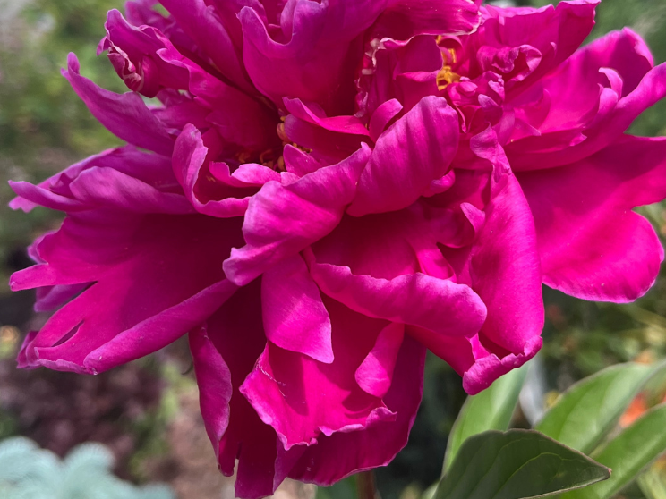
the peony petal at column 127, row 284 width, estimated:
3.4 cm
